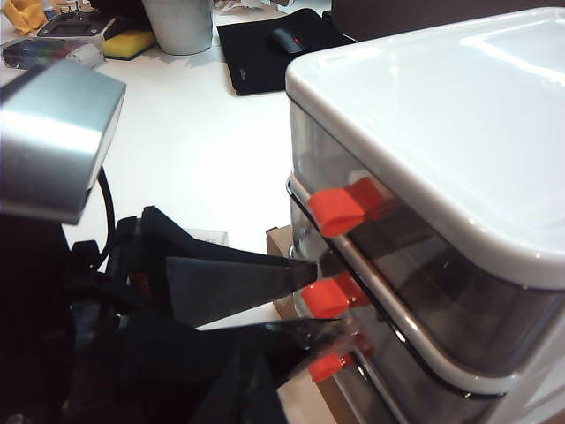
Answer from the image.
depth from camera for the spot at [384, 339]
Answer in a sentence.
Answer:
The image puts the spot at [384, 339] at a depth of 15.3 centimeters.
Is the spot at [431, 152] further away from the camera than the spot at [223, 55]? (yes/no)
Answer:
no
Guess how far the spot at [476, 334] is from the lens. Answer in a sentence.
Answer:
Along the camera's viewing axis, the spot at [476, 334] is 10.7 centimeters out.
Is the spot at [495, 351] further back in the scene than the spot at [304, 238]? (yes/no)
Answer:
no
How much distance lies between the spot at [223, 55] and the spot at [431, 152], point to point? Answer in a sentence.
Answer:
A string stretched from the spot at [223, 55] to the spot at [431, 152] would measure 85.6 centimeters.
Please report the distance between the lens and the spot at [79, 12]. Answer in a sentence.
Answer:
From the viewpoint of this photo, the spot at [79, 12] is 98.1 centimeters away.
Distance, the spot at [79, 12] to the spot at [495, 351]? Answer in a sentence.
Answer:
distance from the spot at [79, 12] to the spot at [495, 351] is roughly 116.2 centimeters
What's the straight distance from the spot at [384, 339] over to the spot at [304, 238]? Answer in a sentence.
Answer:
The spot at [384, 339] and the spot at [304, 238] sit about 6.7 centimeters from each other.
